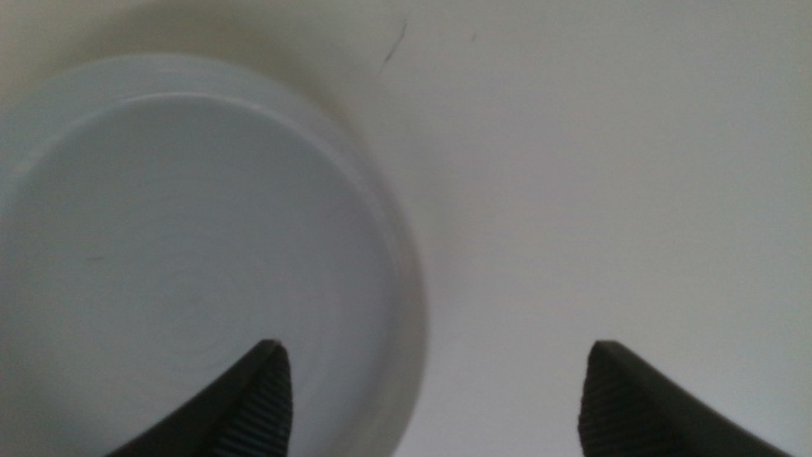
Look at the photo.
| the grey bowl at <178, 265> horizontal side vs hand | Left. |
| approach-axis distance from the gripper tips to the grey bowl at <178, 265> | 8.8 centimetres. |
